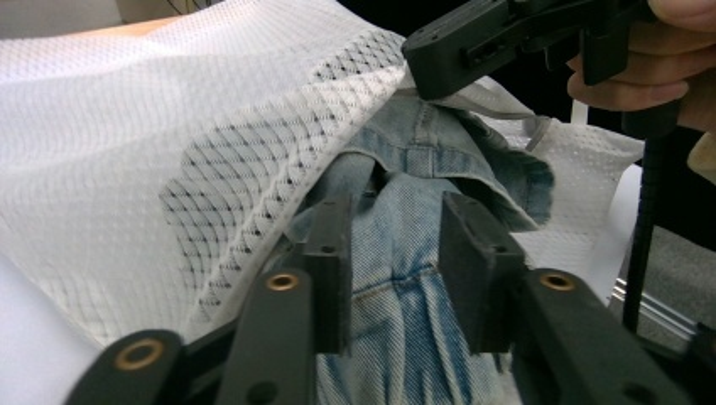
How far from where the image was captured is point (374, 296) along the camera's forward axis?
0.133 meters

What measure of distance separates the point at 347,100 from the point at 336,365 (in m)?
0.098

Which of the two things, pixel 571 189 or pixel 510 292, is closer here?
pixel 510 292

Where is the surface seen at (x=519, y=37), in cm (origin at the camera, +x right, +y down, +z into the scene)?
(6.3, -6.5, 14.3)

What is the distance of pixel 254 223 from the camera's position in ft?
0.473

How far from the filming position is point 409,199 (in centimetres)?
16.1

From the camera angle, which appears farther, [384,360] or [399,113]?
[399,113]

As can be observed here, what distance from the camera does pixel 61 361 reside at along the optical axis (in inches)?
6.63

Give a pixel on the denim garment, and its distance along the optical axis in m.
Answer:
(406, 277), 0.138 m

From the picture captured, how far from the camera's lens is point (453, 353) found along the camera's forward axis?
0.408 feet

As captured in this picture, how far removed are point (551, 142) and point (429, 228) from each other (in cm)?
21.1

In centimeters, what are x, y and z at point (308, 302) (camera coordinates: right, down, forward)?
(-0.9, 1.8, 6.4)

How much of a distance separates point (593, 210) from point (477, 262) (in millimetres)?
268

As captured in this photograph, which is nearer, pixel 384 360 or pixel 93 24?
pixel 384 360

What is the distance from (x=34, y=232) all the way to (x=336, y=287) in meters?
0.190

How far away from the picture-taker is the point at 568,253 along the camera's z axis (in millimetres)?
264

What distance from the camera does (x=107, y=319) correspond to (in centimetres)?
16.7

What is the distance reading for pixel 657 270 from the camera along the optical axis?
4.157 feet
